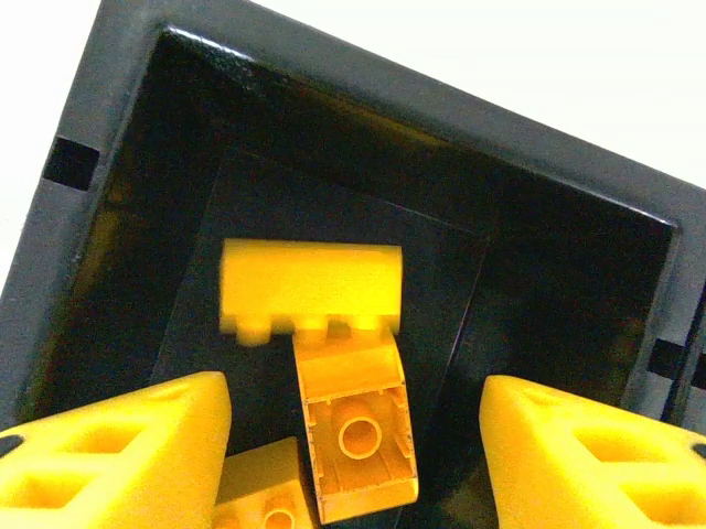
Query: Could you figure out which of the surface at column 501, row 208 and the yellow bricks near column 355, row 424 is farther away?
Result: Of the surface at column 501, row 208 and the yellow bricks near column 355, row 424, the more remote from the camera is the yellow bricks near column 355, row 424.
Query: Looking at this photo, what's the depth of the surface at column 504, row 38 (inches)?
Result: Relative to the camera, the surface at column 504, row 38 sits at a depth of 6.3 inches.
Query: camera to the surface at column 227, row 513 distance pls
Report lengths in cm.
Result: Looking through the camera, the surface at column 227, row 513 is about 11.7 centimeters away.
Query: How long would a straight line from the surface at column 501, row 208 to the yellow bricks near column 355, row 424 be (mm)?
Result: The vector from the surface at column 501, row 208 to the yellow bricks near column 355, row 424 has a length of 77 millimeters.
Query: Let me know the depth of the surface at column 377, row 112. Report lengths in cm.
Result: The z-distance from the camera to the surface at column 377, row 112 is 7.6 centimeters.
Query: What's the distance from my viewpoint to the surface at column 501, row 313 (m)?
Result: Looking through the camera, the surface at column 501, row 313 is about 0.137 meters away.
